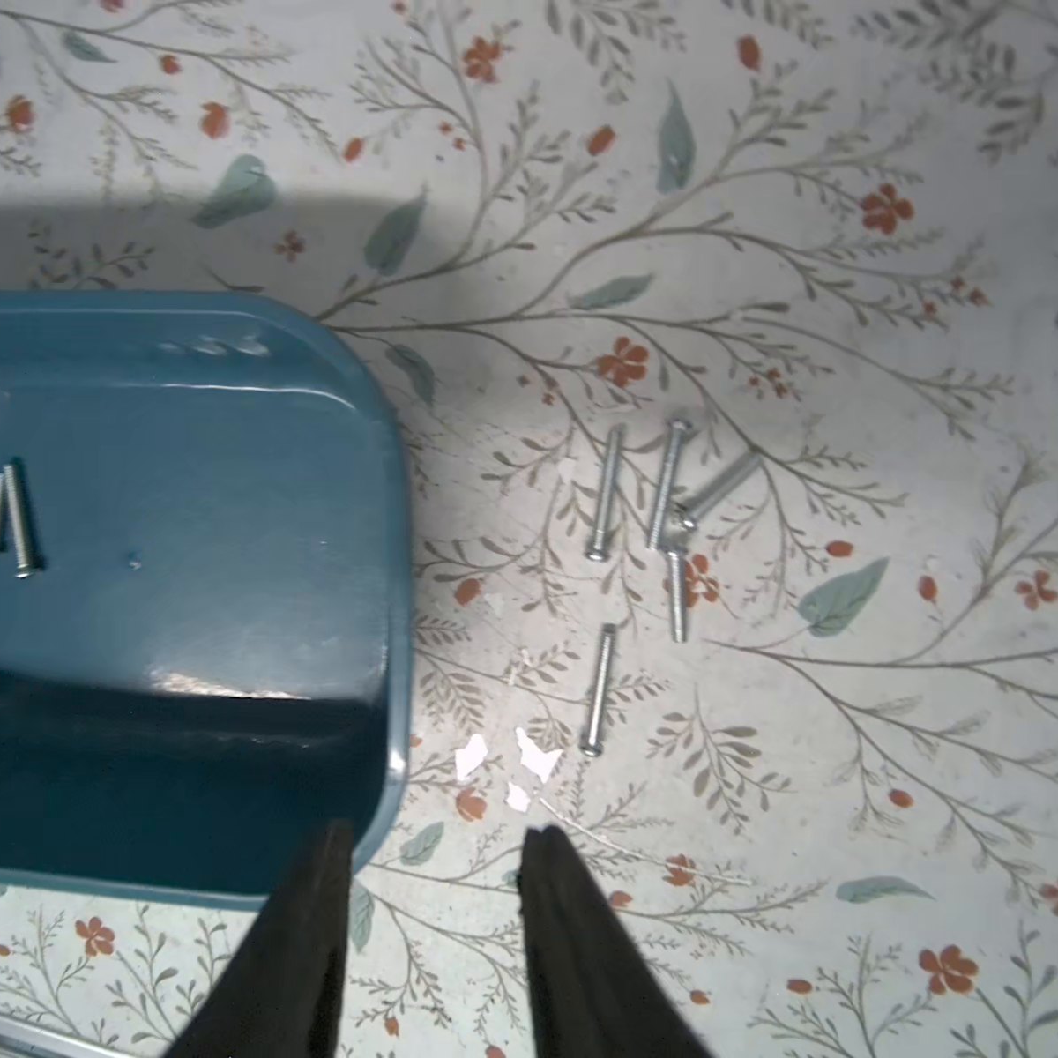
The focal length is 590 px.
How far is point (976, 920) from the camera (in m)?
0.21
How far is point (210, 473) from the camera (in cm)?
22.9
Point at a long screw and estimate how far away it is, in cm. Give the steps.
Position in the image: (604, 651)
Edges: (590, 755), (605, 624)
Apparent span = √((605 - 590)² + (755 - 624)²) = 132 px
Actual span ≈ 4.6 cm
Distance = focal length × actual span / apparent span = 590 × 4.6 / 132 = 20.6 cm
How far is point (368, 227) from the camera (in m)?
0.21
